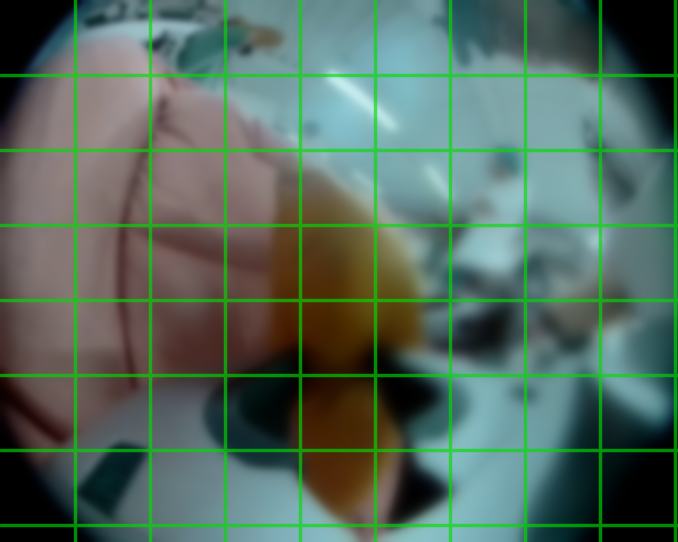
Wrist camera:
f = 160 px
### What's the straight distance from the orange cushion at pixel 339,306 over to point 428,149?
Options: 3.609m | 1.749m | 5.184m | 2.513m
3.609m

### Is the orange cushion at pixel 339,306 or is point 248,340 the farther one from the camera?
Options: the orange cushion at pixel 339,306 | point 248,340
point 248,340

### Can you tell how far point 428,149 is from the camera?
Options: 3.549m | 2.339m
2.339m

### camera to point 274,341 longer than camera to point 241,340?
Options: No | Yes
No

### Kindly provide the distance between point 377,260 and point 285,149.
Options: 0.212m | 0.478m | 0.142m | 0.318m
0.212m

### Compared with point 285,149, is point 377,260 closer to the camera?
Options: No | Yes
Yes

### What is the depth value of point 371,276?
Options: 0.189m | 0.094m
0.094m

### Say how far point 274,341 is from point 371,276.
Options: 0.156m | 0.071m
0.071m

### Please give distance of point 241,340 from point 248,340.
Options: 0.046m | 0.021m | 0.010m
0.010m

